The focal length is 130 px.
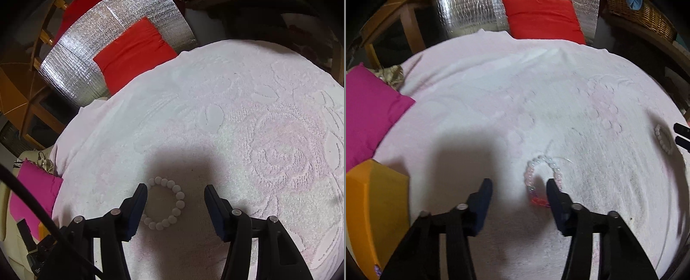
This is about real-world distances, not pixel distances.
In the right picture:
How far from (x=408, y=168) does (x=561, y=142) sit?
0.21 metres

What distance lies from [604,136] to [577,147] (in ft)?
0.15

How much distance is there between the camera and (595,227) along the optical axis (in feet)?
0.21

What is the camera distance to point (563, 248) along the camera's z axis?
93mm

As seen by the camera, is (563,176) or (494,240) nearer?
(494,240)

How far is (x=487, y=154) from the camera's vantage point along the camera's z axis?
0.487ft

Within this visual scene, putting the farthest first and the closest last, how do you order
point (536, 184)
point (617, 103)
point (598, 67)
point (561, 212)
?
point (598, 67) > point (617, 103) > point (536, 184) > point (561, 212)

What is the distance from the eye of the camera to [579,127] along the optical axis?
0.16 meters

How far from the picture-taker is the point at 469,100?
203mm

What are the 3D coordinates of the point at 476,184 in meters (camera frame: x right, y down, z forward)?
(-0.043, 0.039, 0.131)

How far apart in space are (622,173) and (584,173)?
0.05 meters

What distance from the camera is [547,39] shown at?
365 mm

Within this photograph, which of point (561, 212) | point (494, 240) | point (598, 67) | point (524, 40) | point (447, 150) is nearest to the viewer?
point (561, 212)

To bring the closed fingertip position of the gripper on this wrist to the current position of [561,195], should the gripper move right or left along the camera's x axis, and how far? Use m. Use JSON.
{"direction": "right", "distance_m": 0.033}

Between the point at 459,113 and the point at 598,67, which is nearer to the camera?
the point at 459,113

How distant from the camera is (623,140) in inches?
5.54

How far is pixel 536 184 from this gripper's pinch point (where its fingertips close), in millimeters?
19

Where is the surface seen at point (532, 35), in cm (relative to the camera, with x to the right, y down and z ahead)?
(6.3, -49.9, 42.7)

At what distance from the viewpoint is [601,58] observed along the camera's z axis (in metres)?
0.31

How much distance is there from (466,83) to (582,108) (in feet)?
0.76

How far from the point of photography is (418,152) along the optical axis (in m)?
0.16

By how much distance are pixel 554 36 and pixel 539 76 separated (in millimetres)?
444

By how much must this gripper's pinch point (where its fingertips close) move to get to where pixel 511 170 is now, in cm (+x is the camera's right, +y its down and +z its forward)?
(-0.7, -1.1, 0.8)

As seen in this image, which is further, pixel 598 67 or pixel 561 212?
pixel 598 67

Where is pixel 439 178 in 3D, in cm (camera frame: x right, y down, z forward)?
(-9.3, 3.7, 13.5)

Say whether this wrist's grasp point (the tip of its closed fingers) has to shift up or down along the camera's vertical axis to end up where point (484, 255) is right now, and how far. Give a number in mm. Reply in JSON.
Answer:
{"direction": "down", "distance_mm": 68}

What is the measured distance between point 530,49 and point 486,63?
148 mm
